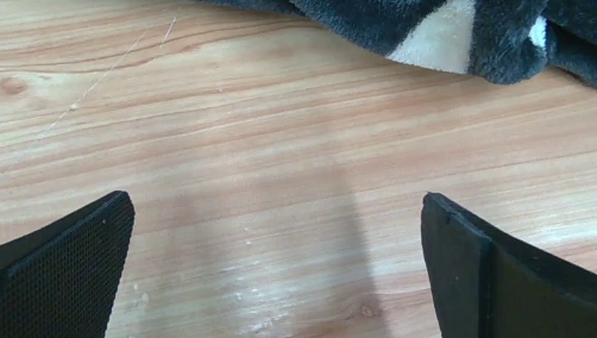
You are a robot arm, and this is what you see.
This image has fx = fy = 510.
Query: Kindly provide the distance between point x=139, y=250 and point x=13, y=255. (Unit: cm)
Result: Estimated: 8.8 cm.
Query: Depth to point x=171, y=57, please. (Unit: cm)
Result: Its depth is about 21.1 cm.
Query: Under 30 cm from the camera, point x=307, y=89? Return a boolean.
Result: True
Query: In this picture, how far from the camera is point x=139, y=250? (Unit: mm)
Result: The camera is 184 mm from point x=139, y=250.
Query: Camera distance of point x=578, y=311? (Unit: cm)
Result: I'd say 6.9 cm.
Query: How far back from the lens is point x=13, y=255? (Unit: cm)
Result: Roughly 9.6 cm from the viewpoint.
